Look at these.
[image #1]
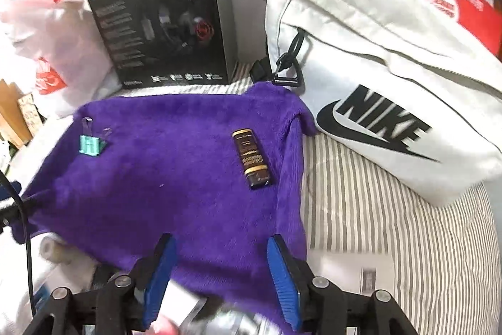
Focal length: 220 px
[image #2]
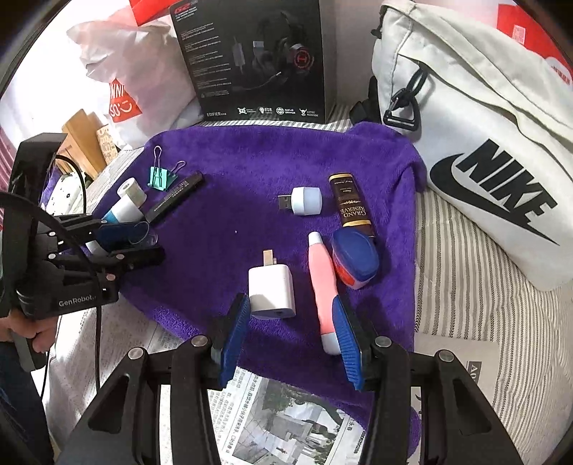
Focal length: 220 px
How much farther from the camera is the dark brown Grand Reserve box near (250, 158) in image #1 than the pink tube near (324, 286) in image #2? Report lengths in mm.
83 millimeters
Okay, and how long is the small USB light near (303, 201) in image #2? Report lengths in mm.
36 millimeters
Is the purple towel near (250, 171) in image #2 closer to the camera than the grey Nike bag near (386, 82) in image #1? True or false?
False
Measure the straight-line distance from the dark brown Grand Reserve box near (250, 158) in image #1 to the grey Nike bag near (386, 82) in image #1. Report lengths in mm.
156 millimeters
